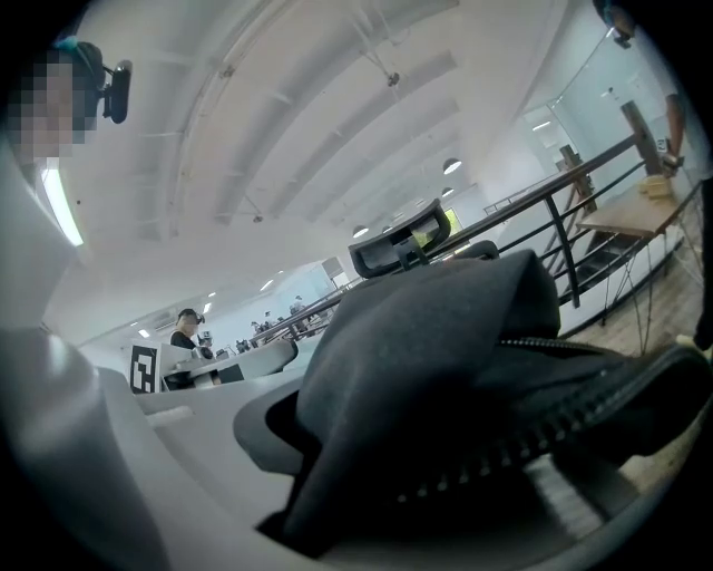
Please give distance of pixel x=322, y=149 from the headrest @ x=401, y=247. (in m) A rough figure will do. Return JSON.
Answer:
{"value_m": 3.7}
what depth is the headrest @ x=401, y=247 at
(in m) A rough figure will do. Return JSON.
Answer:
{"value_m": 0.4}
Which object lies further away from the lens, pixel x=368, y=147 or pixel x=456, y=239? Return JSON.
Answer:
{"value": "pixel x=368, y=147"}
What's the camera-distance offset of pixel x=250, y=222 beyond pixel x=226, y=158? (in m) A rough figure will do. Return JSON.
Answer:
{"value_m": 1.7}
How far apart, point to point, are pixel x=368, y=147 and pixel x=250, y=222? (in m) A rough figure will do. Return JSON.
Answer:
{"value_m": 3.3}
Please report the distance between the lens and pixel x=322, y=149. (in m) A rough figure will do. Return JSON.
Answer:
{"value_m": 2.9}
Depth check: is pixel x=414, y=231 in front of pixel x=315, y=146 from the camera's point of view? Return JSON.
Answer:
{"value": true}
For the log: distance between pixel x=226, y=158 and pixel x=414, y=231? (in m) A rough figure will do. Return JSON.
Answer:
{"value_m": 3.1}
